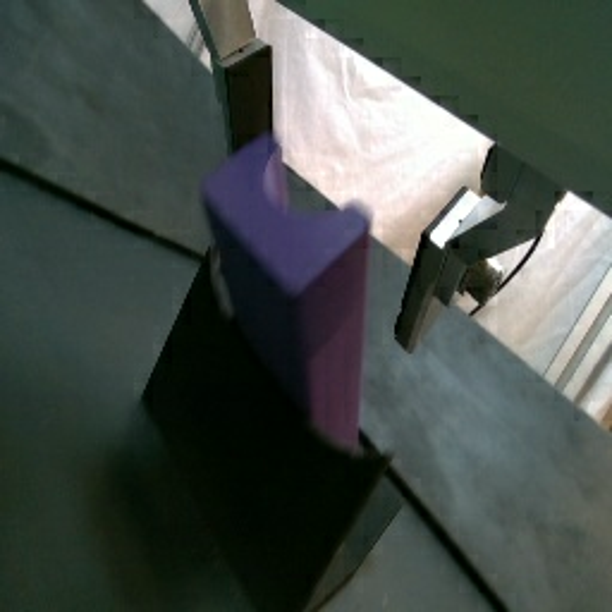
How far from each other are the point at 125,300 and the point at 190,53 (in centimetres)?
31.6

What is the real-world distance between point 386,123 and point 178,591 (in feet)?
2.141

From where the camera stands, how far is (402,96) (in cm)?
66.3

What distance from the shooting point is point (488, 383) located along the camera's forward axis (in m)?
0.407

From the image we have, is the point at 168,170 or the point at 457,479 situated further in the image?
the point at 168,170

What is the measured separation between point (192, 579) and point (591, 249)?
0.570 metres

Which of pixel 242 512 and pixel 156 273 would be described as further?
pixel 156 273

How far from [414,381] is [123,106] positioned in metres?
0.378

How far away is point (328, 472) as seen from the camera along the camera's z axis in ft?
0.477

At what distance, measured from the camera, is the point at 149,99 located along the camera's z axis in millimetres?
417

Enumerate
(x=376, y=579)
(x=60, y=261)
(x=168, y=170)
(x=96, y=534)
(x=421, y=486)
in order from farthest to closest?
1. (x=168, y=170)
2. (x=421, y=486)
3. (x=60, y=261)
4. (x=376, y=579)
5. (x=96, y=534)

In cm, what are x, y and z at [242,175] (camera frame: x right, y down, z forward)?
(-2.1, -3.7, 13.7)

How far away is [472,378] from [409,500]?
0.135 m

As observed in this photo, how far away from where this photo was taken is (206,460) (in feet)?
0.584

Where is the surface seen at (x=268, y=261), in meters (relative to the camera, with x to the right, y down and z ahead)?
(-0.009, -0.011, 0.119)

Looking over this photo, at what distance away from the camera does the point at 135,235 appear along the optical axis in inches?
15.44

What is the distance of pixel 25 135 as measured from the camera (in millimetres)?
306

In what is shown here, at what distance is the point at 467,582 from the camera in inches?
11.79

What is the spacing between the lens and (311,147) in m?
0.720

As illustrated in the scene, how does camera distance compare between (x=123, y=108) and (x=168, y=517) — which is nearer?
(x=168, y=517)

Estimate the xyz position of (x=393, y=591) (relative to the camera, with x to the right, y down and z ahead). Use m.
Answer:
(0.057, 0.128, 0.225)

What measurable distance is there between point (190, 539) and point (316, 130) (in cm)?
65.8

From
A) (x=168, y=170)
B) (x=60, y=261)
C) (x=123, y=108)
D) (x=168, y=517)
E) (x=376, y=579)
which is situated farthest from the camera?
(x=168, y=170)
